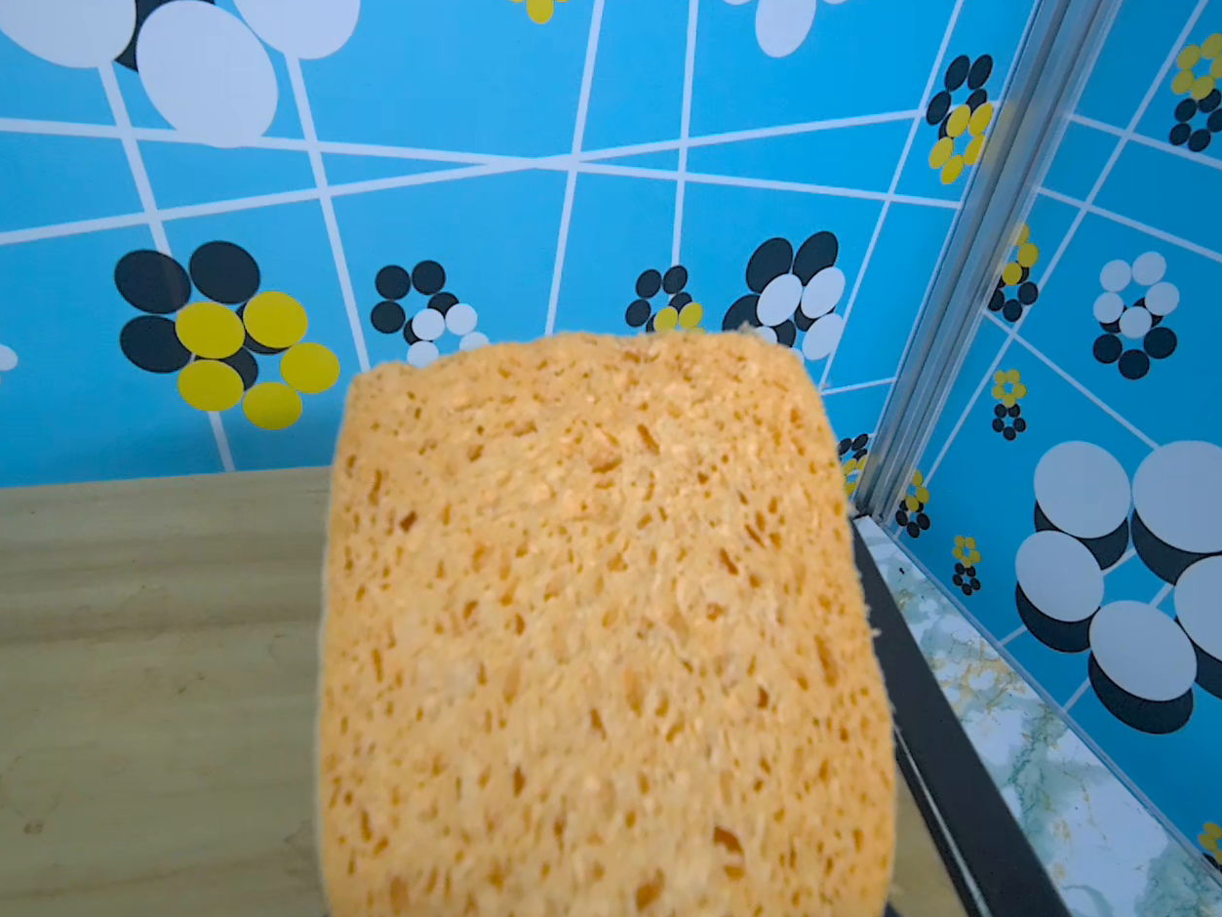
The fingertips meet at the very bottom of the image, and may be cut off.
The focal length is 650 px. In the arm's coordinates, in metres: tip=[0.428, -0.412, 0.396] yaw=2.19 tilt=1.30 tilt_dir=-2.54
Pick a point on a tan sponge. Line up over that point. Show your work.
Tan sponge: pixel (606, 683)
Going straight down, the gripper lands at: (605, 897)
Offset right in the picture ~ -0.003 m
Offset up in the picture ~ 0.007 m
Picture right, in the arm's axes = (cos(yaw), sin(yaw)) = (cos(2.19), sin(2.19)) = (-0.580, 0.814)
Picture up, in the arm's axes = (-sin(yaw), cos(yaw)) = (-0.814, -0.580)
Move = offset right * picture right + offset up * picture up = -0.003 * (-0.580, 0.814) + 0.007 * (-0.814, -0.580) = (-0.004, -0.007) m
Target = tip + move = (0.428, -0.412) + (-0.004, -0.007) = (0.424, -0.419) m
Distance to move = sqrt((-0.004)**2 + (-0.007)**2) = 0.008 m
Lined up before moving (within 0.02 m)? 0.008 < 0.02, so yes
